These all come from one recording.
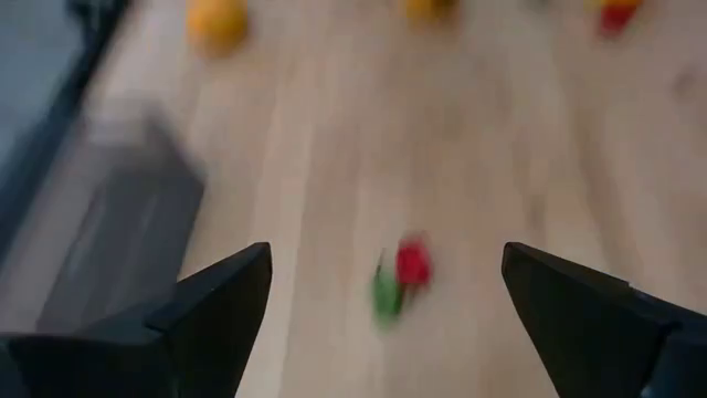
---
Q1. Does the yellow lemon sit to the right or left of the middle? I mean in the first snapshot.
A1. Left.

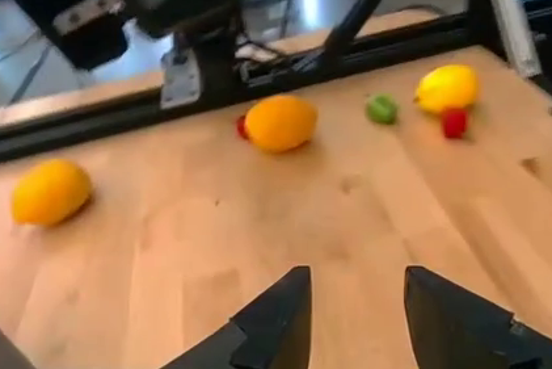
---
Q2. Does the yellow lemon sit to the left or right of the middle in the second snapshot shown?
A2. Left.

